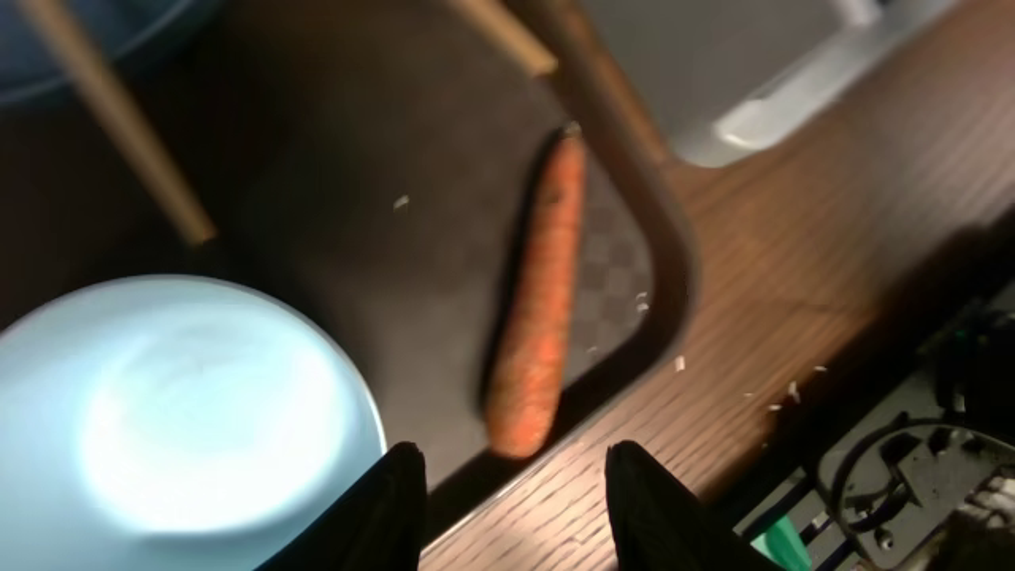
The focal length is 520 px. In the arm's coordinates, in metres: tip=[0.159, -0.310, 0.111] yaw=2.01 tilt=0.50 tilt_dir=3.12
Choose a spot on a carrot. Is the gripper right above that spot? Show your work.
Carrot: pixel (524, 397)
Where the gripper would land: (440, 366)
Offset right in the image ≈ 0.028 m
Offset up in the image ≈ -0.008 m
Image right, in the arm's axes = (cos(yaw), sin(yaw)) = (cos(2.01), sin(2.01)) = (-0.425, 0.905)
Image up, in the arm's axes = (-sin(yaw), cos(yaw)) = (-0.905, -0.425)
Move = offset right × image right + offset up × image up = 0.028 × (-0.425, 0.905) + (-0.008) × (-0.905, -0.425) = (-0.005, 0.029) m
New position = tip + move = (0.159, -0.310) + (-0.005, 0.029) = (0.154, -0.281) m
Length of the move = √((-0.005)² + 0.029²) = 0.029 m
Lined up (within 0.02 m)? 0.029 ≥ 0.02, so no
